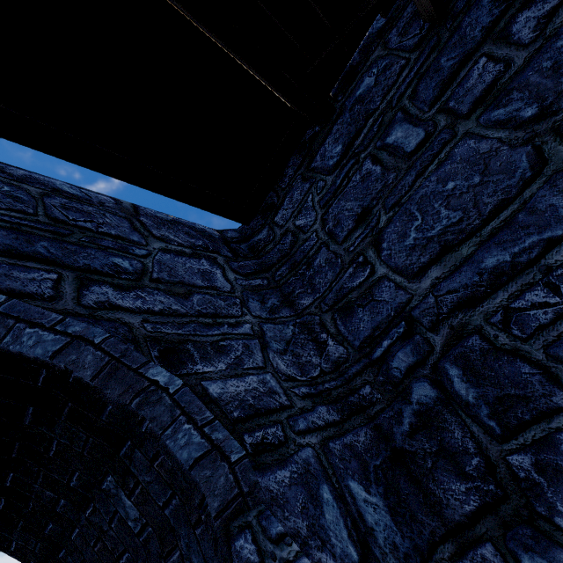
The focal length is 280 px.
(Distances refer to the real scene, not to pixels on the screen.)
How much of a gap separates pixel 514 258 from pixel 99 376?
257 cm

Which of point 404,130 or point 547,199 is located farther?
point 404,130

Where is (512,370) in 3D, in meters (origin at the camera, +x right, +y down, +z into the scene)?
(1.49, 0.58, 1.82)

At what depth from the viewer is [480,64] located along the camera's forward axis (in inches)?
86.7

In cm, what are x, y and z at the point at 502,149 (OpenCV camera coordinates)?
(159, -95, 202)

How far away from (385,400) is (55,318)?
233 centimetres

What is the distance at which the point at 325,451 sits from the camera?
192 centimetres

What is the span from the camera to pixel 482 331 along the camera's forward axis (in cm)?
196

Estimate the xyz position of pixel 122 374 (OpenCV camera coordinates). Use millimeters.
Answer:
(-805, 471, 1428)

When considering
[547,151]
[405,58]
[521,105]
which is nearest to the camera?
[547,151]

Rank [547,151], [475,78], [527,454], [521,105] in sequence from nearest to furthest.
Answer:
[527,454], [547,151], [521,105], [475,78]

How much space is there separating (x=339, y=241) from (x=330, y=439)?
5.88 ft

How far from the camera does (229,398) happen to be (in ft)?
5.92

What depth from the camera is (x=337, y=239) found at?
2914 mm

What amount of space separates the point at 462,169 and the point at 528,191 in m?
0.47

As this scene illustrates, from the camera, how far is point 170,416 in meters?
1.40

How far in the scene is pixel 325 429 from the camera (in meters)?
2.08

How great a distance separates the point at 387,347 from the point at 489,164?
1593 mm

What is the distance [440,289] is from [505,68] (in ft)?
5.58

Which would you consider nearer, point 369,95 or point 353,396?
point 353,396

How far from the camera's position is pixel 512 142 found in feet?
6.53

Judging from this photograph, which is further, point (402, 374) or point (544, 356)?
point (402, 374)

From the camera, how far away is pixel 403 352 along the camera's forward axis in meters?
2.30
